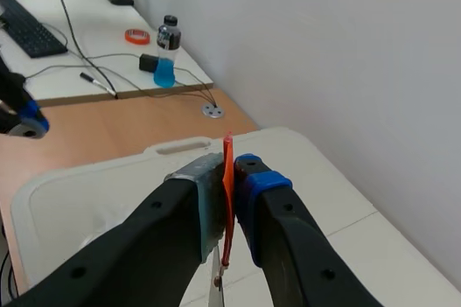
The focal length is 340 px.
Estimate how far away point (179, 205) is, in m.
0.09
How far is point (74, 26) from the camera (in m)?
1.23
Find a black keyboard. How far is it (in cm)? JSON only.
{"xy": [22, 26], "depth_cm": 110.8}
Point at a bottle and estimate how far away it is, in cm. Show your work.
Location: (168, 41)
Edges: (162, 87), (172, 15)
Apparent span = √((172 − 162)² + (87 − 15)²) = 73 px
Real span ≈ 22.7 cm
Distance = focal length × real span / apparent span = 340 × 22.7 / 73 = 105.7 cm
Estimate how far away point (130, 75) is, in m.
1.11
